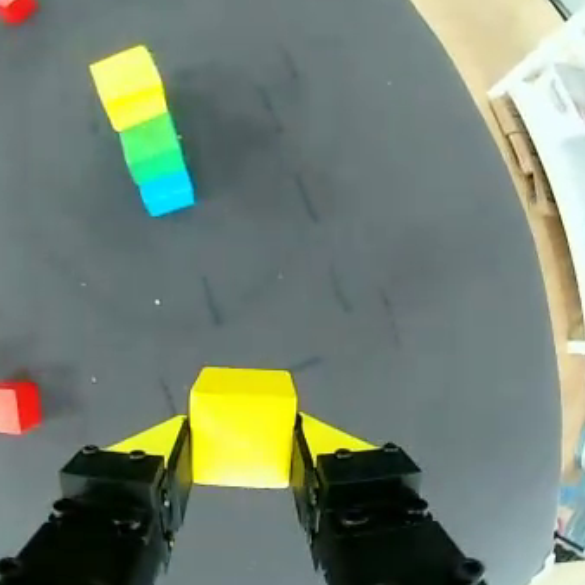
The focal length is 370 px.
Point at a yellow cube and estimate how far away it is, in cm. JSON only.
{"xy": [239, 407], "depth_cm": 9.6}
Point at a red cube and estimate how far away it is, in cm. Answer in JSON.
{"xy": [9, 404], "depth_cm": 18.3}
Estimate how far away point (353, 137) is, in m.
0.26
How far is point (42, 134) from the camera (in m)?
0.23
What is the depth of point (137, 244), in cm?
23.3
